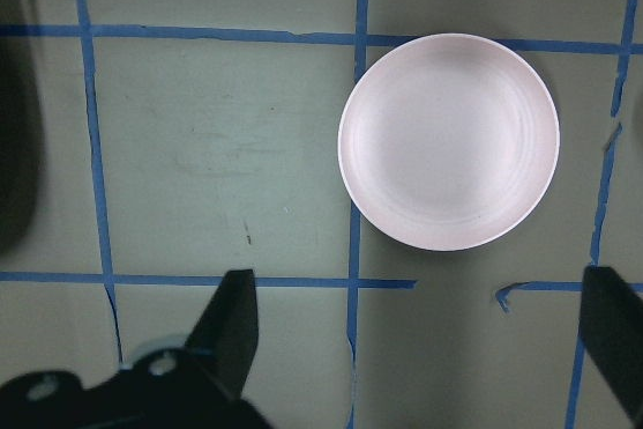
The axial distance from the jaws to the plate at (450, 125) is thirty-four centimetres.
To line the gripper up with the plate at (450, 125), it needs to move five centimetres right.
